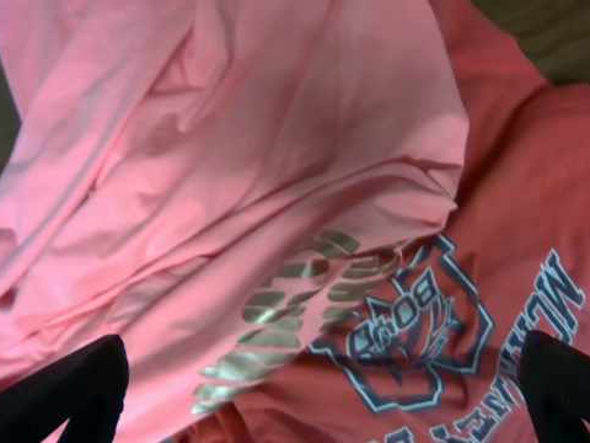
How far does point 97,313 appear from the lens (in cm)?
28.7

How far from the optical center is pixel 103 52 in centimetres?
29.2

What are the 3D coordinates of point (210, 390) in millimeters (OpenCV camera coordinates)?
(-53, 107, 255)

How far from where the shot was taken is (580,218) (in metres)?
0.28

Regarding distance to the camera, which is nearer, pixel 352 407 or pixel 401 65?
pixel 352 407

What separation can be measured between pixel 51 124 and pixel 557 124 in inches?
14.80

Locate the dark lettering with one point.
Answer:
[287, 326]

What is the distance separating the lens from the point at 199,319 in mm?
260

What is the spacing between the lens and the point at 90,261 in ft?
0.91

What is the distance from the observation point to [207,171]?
0.29 metres

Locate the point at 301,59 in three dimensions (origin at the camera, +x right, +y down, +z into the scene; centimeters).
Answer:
(0.6, -12.7, 31.3)

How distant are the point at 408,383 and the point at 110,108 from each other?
0.918ft

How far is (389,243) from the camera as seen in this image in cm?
26.4

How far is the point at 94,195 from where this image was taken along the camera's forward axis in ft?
0.92

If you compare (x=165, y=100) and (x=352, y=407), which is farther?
(x=165, y=100)

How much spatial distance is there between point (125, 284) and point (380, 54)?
251 millimetres

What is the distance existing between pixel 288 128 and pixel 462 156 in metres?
0.13
